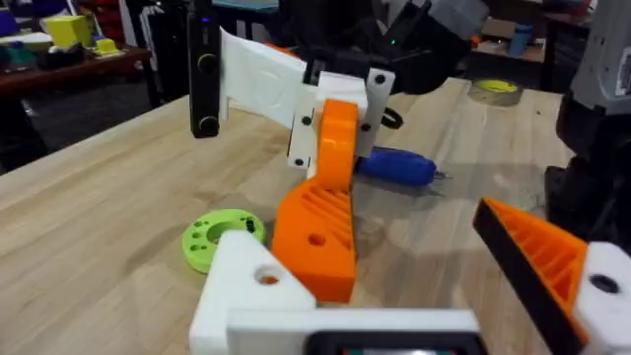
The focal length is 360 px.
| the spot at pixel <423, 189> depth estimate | 49.8 centimetres. |
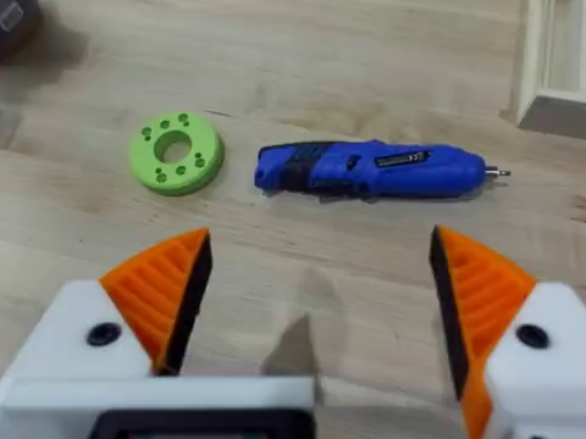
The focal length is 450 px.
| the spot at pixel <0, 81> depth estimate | 52.0 centimetres. |
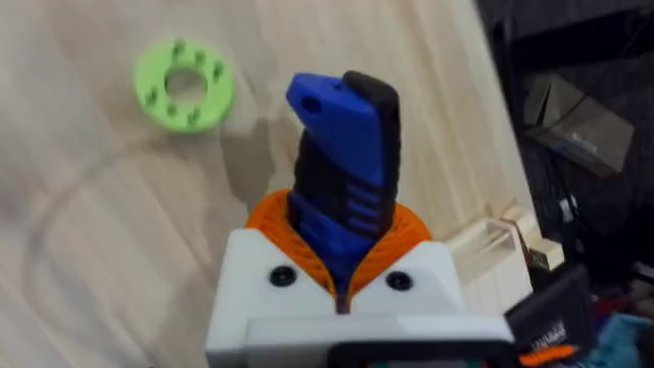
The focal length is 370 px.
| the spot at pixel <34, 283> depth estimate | 33.9 centimetres. |
